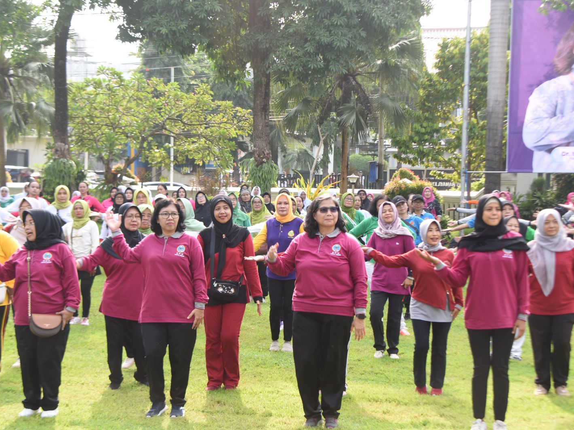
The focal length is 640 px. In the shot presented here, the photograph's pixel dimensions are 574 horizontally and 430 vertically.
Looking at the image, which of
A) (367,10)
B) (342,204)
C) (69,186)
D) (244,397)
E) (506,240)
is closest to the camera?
(506,240)

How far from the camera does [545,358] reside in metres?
6.68

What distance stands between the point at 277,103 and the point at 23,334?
19330 mm

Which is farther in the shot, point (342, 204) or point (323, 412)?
point (342, 204)

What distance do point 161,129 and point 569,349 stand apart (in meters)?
18.5

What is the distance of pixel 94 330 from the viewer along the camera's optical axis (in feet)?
32.4

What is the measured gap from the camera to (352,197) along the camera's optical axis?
1173 cm

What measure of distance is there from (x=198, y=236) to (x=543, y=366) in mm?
3866

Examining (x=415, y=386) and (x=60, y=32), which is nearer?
(x=415, y=386)

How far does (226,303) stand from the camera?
22.2 ft

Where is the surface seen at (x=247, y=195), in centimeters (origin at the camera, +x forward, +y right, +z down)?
(1444, -90, -44)

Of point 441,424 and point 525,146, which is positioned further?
point 525,146

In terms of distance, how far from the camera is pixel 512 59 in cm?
1726

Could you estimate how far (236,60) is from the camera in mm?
18979

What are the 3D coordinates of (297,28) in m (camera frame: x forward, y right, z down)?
(16.33, 0.27, -4.73)

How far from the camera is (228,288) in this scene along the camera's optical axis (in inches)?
260

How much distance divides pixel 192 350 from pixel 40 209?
1.89m

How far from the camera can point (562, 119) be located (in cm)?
1666

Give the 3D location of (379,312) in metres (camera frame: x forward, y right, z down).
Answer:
(8.13, 1.18, 1.24)

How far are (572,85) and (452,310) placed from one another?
12.3 meters

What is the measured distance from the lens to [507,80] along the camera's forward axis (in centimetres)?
2187

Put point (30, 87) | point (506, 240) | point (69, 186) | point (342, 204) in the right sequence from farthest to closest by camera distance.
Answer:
point (30, 87) > point (69, 186) > point (342, 204) > point (506, 240)

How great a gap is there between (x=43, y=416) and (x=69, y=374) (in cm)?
182
